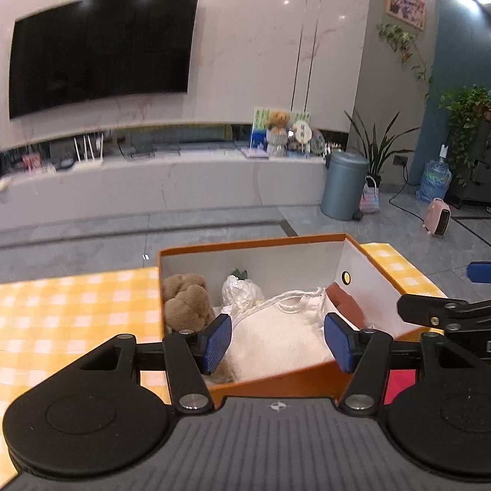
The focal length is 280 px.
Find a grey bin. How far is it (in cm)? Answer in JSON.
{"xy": [348, 169], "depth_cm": 156.1}
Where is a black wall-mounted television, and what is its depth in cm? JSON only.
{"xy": [86, 50], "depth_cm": 99.3}
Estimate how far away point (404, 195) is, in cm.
233.6
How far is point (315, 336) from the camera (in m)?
0.316
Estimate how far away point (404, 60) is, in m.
1.670
